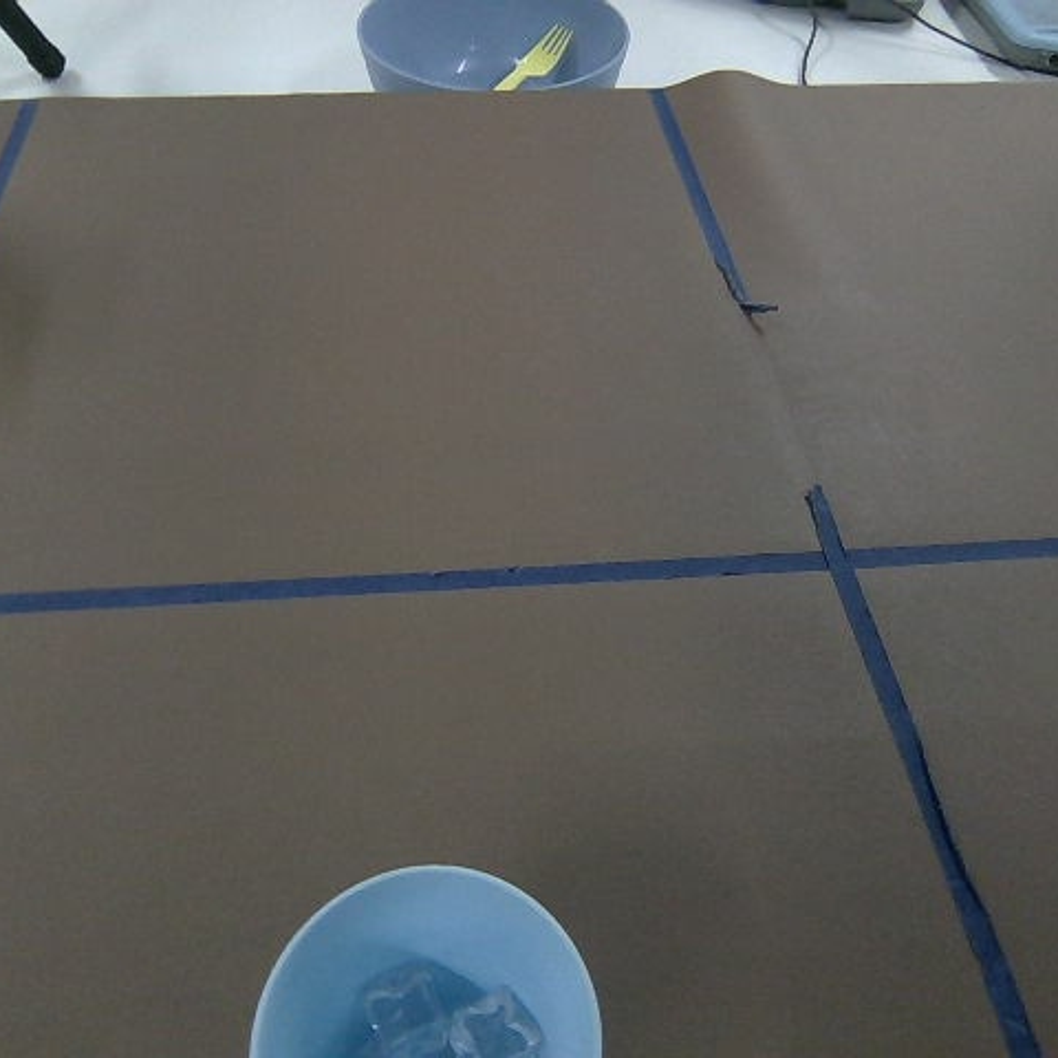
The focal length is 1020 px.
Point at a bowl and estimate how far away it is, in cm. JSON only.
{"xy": [424, 45], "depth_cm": 79.2}
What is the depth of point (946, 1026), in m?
0.310
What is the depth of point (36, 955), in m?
0.317
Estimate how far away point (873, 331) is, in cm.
52.1
